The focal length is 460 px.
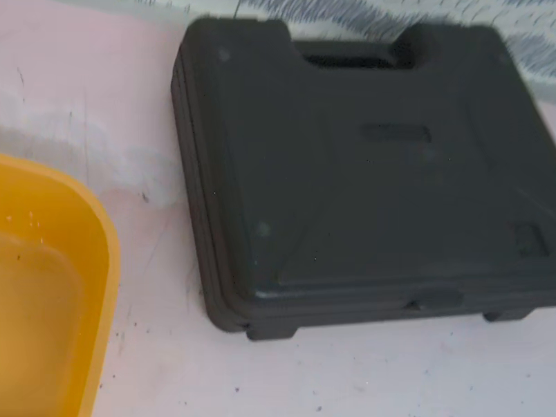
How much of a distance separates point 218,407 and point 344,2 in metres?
0.326

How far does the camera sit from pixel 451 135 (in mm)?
337

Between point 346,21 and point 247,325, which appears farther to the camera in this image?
point 346,21

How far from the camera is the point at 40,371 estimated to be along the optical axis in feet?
0.758

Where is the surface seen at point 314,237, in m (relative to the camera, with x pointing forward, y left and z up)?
(0.265, -0.016, -0.015)

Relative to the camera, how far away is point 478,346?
13.92 inches

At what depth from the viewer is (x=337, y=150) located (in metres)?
0.299

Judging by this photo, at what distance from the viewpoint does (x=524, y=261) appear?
1.017 feet

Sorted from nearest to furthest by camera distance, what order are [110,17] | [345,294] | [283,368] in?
[345,294] → [283,368] → [110,17]

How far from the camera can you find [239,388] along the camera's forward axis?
0.276 m

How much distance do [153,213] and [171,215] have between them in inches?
0.47

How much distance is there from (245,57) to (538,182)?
18.7 cm

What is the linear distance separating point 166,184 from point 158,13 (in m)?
0.165

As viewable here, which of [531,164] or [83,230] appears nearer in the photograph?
[83,230]

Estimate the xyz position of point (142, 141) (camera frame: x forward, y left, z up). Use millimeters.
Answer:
(328, 97, 46)

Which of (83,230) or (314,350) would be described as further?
(314,350)

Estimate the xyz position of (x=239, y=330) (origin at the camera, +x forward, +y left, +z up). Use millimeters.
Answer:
(274, 23, -67)

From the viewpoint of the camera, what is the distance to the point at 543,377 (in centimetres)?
36.0

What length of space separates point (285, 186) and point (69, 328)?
145mm

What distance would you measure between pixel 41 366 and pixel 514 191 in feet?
0.957

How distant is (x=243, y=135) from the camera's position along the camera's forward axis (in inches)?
10.97

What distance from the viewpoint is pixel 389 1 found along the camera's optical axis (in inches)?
17.51

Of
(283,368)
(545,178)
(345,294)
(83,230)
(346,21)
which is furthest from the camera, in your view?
(346,21)
